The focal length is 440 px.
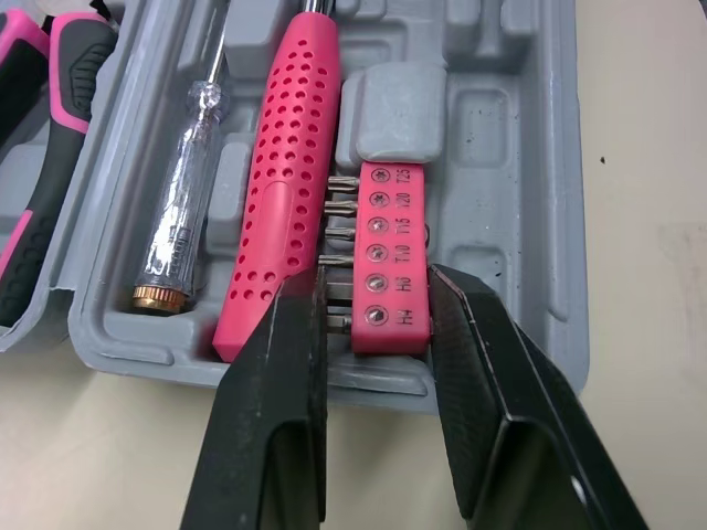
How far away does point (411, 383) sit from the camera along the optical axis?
8.8 centimetres

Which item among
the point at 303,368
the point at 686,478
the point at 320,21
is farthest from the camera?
the point at 320,21

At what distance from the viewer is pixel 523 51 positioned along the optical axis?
116 mm

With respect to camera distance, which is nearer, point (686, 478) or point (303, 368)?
point (303, 368)

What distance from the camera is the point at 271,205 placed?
107mm

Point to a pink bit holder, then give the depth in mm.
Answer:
(387, 222), 101 mm

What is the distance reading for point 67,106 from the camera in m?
0.128

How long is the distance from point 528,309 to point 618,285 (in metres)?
0.028

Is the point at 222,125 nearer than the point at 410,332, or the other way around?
the point at 410,332

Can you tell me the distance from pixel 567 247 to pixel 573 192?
1.3cm

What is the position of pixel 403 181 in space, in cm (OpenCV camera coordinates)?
(1.2, -2.1, 10.5)

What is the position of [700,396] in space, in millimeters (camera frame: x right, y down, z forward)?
(79, 29, 96)

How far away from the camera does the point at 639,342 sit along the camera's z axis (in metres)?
0.102

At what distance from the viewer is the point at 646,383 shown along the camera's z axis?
98 millimetres

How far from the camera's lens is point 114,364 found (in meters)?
0.101

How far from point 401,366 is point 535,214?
48 mm

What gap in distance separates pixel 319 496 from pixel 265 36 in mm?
121

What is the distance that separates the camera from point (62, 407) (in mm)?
123
